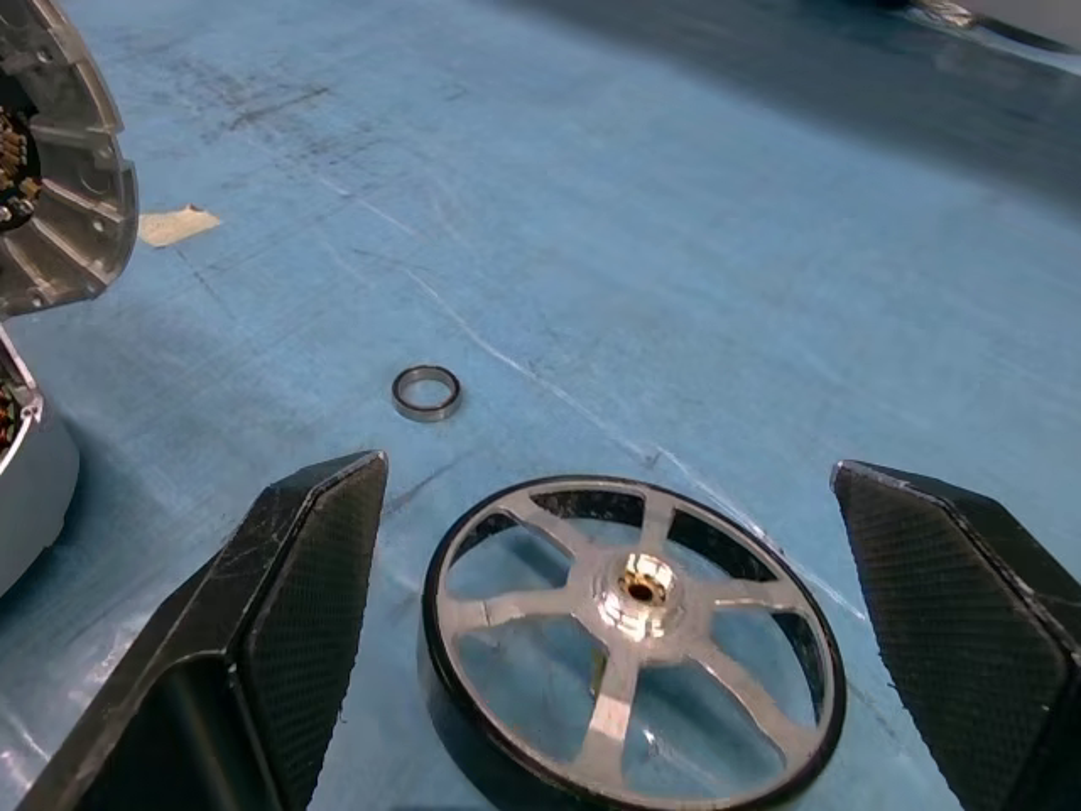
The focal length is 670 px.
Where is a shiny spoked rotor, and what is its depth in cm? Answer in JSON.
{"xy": [647, 609], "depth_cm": 13.0}
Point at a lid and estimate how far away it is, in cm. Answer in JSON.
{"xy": [70, 203], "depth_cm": 13.9}
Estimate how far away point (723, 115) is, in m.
0.35
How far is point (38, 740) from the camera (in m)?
0.13
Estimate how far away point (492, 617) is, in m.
0.12
